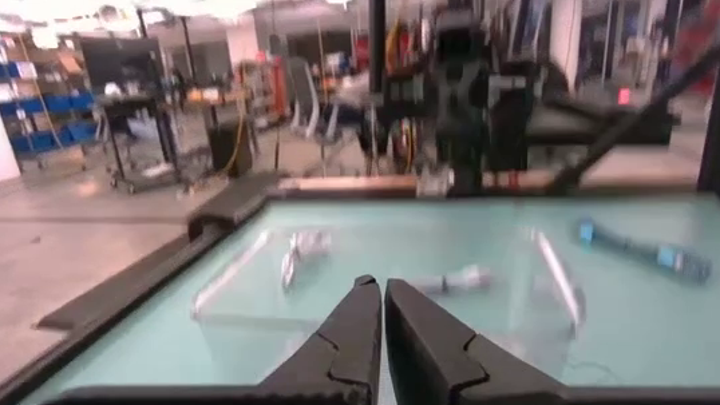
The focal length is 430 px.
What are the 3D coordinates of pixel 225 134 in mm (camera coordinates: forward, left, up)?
(4104, 1282, 647)

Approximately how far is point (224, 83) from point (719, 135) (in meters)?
4.327

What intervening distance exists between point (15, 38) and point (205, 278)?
5.271 meters

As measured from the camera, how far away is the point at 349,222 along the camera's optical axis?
0.618 meters

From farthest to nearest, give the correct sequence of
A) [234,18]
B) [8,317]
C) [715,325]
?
[234,18], [8,317], [715,325]

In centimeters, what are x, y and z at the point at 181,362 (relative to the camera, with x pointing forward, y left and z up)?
(37.2, 15.9, -14.3)

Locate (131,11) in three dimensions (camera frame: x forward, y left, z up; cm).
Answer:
(425.7, 226.3, 189.6)

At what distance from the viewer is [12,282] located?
2.379 m

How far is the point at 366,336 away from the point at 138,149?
483.9 centimetres

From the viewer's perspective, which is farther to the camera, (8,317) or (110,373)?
(8,317)

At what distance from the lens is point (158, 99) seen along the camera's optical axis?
433.1 cm

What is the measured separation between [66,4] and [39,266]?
3037mm

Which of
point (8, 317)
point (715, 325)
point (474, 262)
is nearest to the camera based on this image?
point (715, 325)

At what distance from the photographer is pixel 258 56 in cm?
430.5

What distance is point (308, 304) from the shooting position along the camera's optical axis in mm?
431

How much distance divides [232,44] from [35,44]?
2039 mm

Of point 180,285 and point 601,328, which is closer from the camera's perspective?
point 601,328

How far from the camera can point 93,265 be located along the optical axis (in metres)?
2.492

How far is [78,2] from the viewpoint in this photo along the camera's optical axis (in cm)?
421.9

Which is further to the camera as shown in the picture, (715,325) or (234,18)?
(234,18)

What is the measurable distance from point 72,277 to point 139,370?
2.475 m

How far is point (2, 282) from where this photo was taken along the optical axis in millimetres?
2396

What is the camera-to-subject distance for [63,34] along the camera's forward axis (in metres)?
4.333
